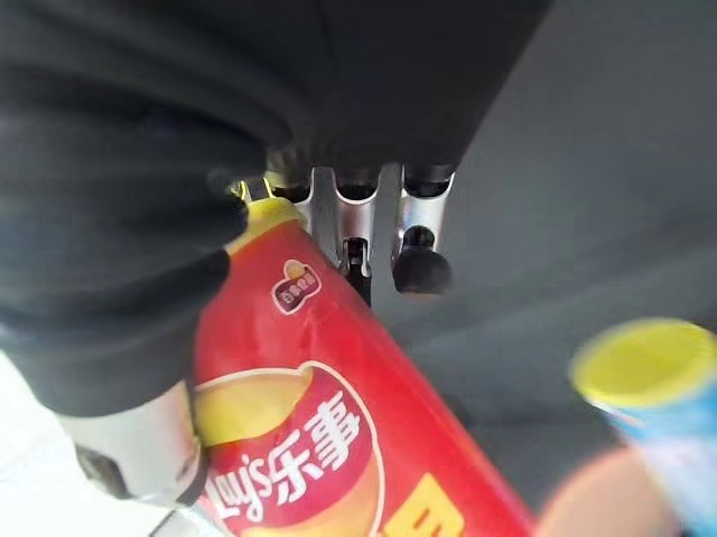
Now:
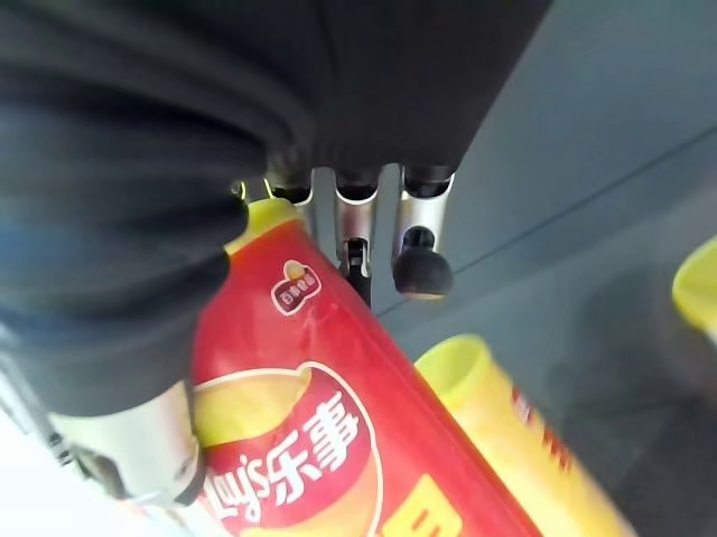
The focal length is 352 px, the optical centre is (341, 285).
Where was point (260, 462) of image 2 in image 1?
moved
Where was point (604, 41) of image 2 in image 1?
[603, 155]
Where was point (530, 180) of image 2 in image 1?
[540, 243]
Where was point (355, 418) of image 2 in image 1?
moved
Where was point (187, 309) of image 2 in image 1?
on the gripper
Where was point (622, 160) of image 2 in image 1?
[611, 240]
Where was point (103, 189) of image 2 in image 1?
on the gripper
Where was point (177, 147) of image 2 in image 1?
on the gripper
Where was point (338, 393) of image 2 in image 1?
moved
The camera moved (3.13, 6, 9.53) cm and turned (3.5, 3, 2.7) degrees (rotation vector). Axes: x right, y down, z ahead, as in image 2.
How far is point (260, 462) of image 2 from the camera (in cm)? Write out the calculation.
Match in image 1: it moved, so can't triangulate
Depth by eye ≈ 8.5 cm
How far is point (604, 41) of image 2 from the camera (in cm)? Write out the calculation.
Match in image 1: (603, 155)
Lens distortion: small
With the camera's turn undone = (603, 155) rotated by (-3.5, -3, -2.7) degrees = (565, 172)
Shift in y = 172 - 41 = 131 px
Pixels from centre = 172 - 285 = -113 px
Depth = (focal length * move down - pixels from centre * move ahead) / shift = (352 * 6 - (-113) * 9.53) / 131 = (2112 - (-1076.89)) / 131 = 3188.89 / 131 = 24.3 cm
